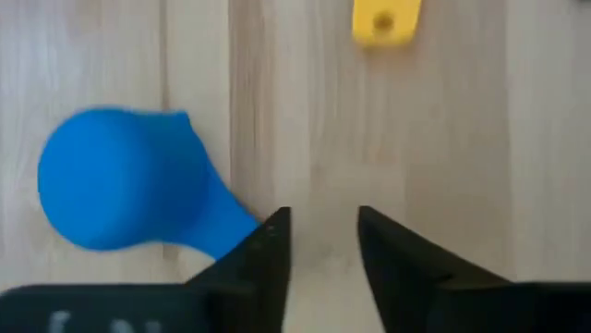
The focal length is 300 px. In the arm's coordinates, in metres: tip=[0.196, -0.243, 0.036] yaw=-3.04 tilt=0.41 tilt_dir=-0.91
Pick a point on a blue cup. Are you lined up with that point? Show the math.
Blue cup: at (134, 191)
Spot straight below the gripper: (337, 205)
Error right in the image ≈ -0.088 m
Error up in the image ≈ 0.009 m
Image right, in the arm's axes = (cos(yaw), sin(yaw)) = (cos(-3.04), sin(-3.04)) = (-0.995, -0.101)
Image up, in the arm's axes = (-sin(yaw), cos(yaw)) = (0.101, -0.995)
Move = error right × image right + error up × image up = -0.088 × (-0.995, -0.101) + 0.009 × (0.101, -0.995) = (0.088, 0.000) m
Goal = tip + move = (0.196, -0.243) + (0.088, 0.000) = (0.284, -0.243) m
Distance to move = √(0.088² + 0.000²) = 0.088 m
Lined up (within 0.02 m)? 0.088 ≥ 0.02, so no
